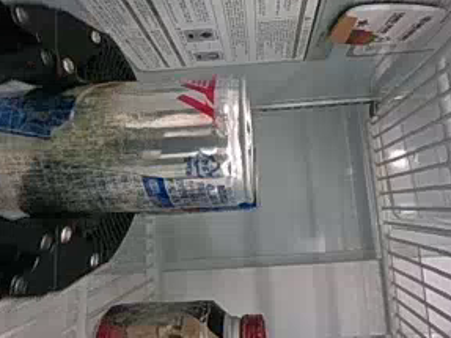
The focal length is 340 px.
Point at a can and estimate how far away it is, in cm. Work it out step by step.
Position in the image: (115, 146)
Edge pixels: (105, 86), (111, 212)
Size in the image = √((111 - 105)² + (212 - 86)²) = 126 px
Physical size ≈ 5.1 cm
Depth = focal length · physical size / size in the image = 340 · 5.1 / 126 = 13.8 cm
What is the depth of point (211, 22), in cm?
22.5
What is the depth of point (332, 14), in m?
0.224
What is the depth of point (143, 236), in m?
0.405
